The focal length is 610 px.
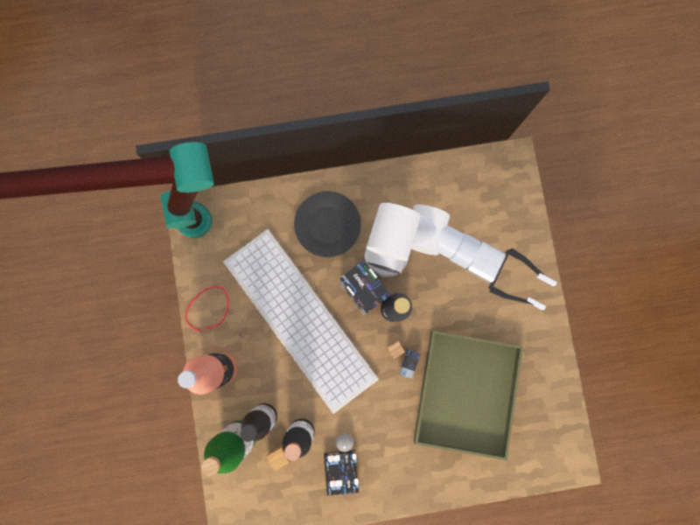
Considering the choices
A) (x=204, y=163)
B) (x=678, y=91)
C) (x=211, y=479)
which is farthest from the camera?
(x=678, y=91)

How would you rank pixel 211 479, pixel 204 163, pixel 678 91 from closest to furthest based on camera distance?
pixel 204 163, pixel 211 479, pixel 678 91

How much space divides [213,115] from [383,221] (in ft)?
4.139

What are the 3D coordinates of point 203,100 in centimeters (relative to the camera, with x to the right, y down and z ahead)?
(-51.1, -56.6, 211.2)

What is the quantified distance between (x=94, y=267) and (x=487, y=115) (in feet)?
4.556

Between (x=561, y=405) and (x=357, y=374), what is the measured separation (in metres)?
0.475

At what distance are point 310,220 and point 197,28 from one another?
1.108 metres

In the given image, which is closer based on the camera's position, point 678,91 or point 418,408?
point 418,408

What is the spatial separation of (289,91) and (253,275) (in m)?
0.949

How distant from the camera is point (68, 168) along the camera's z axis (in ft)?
3.461

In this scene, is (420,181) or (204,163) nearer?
(204,163)

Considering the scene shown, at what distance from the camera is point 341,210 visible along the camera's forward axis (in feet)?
4.703

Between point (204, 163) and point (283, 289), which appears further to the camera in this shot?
point (283, 289)

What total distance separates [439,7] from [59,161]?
56.56 inches

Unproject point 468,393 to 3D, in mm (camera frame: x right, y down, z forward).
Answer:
(273, 301, 1391)

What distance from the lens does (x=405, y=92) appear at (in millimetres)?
2118

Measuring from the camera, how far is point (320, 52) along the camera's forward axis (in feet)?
6.997

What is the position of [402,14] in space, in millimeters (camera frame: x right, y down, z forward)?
(188, -881, 2149)

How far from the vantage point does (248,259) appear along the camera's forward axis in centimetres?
140.8

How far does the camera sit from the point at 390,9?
2151mm

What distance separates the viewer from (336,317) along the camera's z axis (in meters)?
1.412

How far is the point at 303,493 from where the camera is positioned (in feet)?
4.489

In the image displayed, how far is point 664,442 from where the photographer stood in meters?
1.992
